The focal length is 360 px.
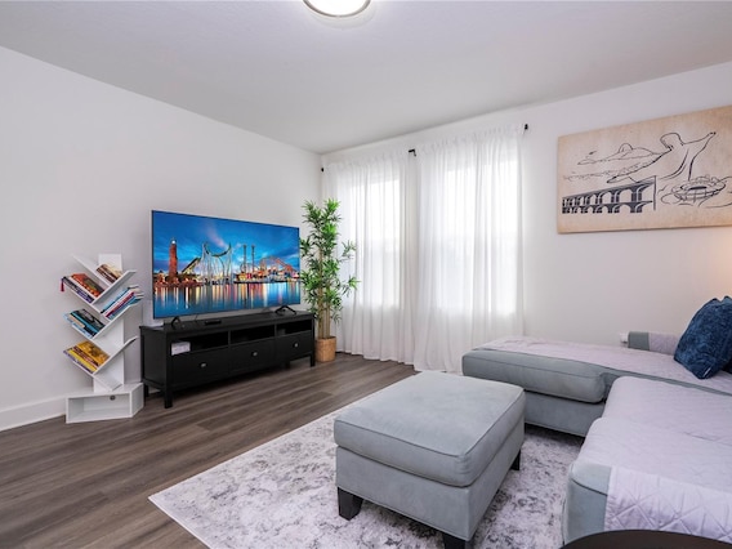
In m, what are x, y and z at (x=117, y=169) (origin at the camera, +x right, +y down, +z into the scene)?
(-2.07, -0.88, 3.14)

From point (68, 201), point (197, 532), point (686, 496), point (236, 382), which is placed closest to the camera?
point (686, 496)

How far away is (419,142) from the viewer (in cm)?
406

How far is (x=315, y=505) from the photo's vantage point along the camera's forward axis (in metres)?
1.65

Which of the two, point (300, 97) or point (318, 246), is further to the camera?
point (318, 246)

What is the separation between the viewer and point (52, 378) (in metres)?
2.82

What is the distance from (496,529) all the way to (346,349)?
132 inches

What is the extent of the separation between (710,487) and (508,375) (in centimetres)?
135

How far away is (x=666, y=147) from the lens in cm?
273

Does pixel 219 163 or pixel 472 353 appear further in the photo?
pixel 219 163

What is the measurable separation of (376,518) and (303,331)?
2583 millimetres

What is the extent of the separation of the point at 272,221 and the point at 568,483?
3961 mm

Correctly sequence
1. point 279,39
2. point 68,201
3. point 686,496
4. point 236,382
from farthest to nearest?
point 236,382
point 68,201
point 279,39
point 686,496

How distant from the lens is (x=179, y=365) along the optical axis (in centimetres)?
296

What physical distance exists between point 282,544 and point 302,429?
3.38ft

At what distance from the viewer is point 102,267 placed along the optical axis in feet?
9.20

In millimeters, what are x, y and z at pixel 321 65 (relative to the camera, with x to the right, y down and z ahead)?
(-324, -1558, 2708)

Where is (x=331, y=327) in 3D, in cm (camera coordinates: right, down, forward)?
(-45, 72, 489)

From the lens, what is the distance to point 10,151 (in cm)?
264

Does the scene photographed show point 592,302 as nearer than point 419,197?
Yes

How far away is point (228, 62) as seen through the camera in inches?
107

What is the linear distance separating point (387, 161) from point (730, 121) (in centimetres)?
299

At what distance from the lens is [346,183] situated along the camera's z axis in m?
4.67
